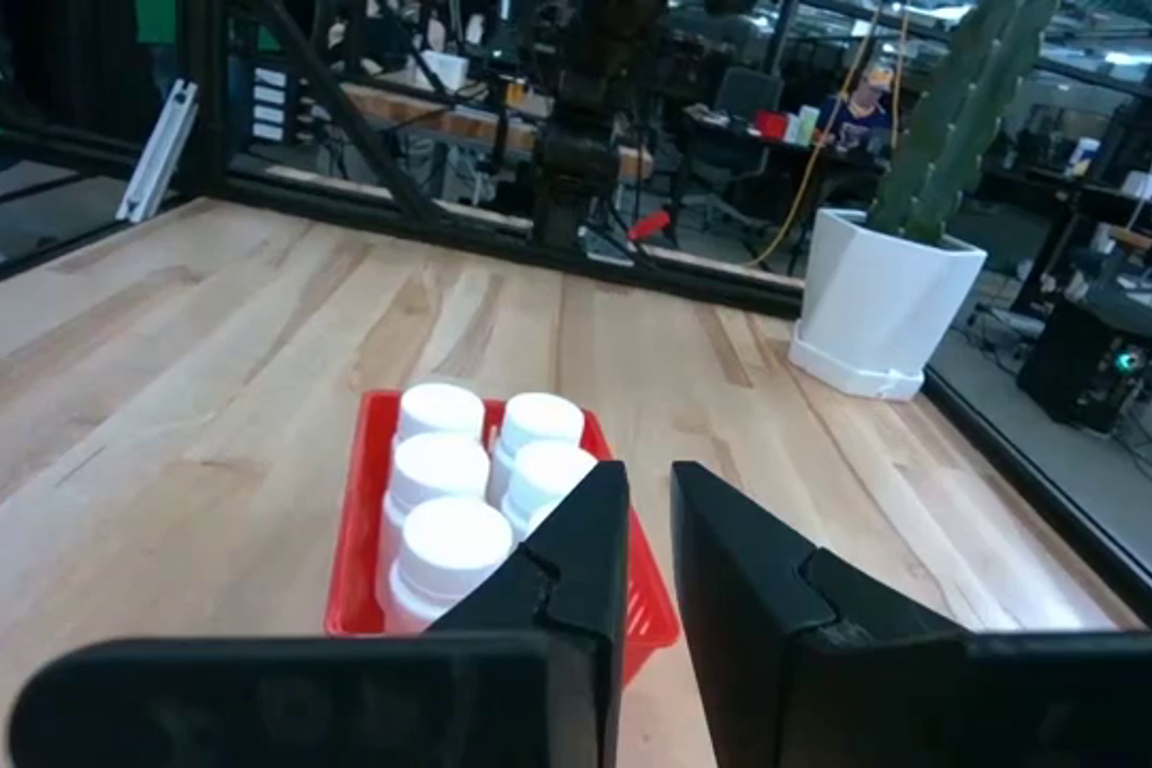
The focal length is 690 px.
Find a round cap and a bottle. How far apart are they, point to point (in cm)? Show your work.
Round cap: pixel (457, 532), depth ≈ 23.1 cm
Bottle: pixel (555, 461), depth ≈ 24.9 cm
Offset in the image plane ≈ 3.8 cm
Depth offset = 24.9 - 23.1 = 1.8 cm
Total distance = sqrt(offset in the image plane^2 + depth offset^2) = sqrt(3.8^2 + 1.8^2) = 4.2 cm
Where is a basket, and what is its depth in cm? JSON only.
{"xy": [353, 609], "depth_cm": 22.8}
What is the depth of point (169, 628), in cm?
25.9
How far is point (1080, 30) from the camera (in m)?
3.53
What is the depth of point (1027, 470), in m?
0.52
